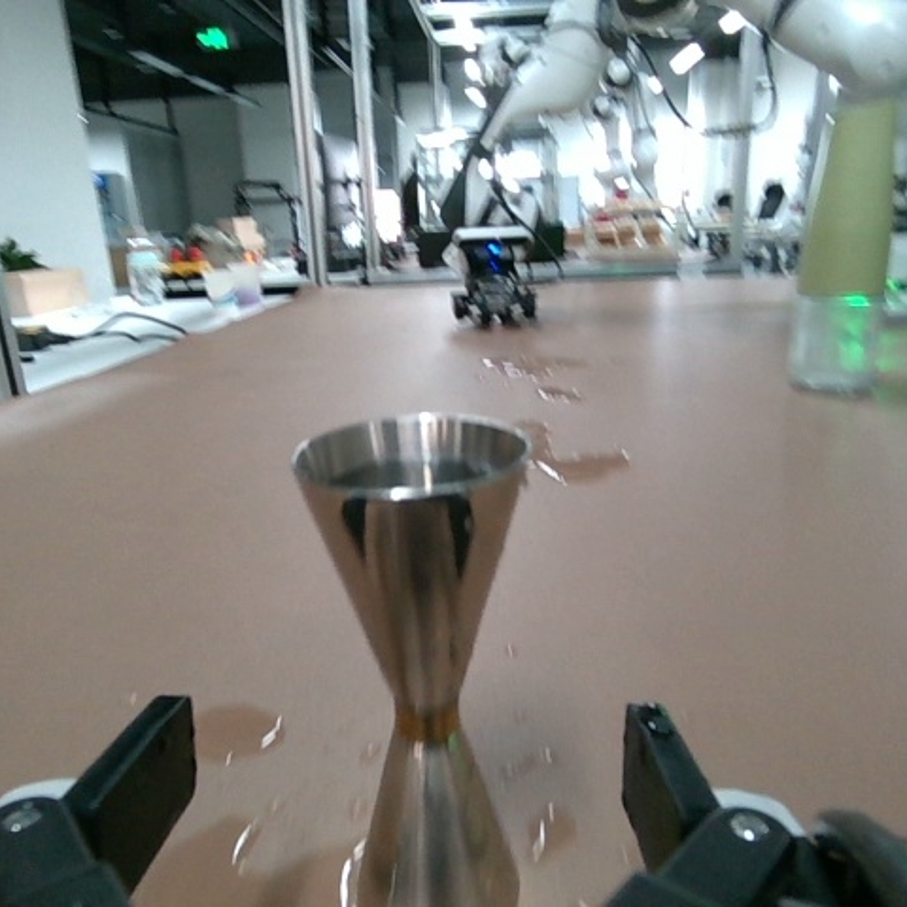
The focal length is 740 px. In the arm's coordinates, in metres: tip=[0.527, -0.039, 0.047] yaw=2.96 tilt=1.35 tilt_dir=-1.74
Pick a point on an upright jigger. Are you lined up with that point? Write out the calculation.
Upright jigger: pixel (412, 569)
Where the gripper would land if it went straight down: (409, 738)
Gap right in the image ~ 0.005 m
Gap up in the image ~ -0.012 m, ignoring height (the point only appears above the landing spot because of the viewpoint)
Image right, in the arm's axes = (cos(yaw), sin(yaw)) = (cos(2.96), sin(2.96)) = (-0.984, 0.181)
Image up, in the arm's axes = (-sin(yaw), cos(yaw)) = (-0.181, -0.984)
Move = gap right * image right + gap up * image up = 0.005 * (-0.984, 0.181) + (-0.012) * (-0.181, -0.984) = (-0.003, 0.013) m
Goal = tip + move = (0.527, -0.039) + (-0.003, 0.013) = (0.524, -0.026) m
Distance to move = sqrt((-0.003)**2 + 0.013**2) = 0.013 m
Lined up (within 0.02 m)? 0.013 < 0.02, so yes
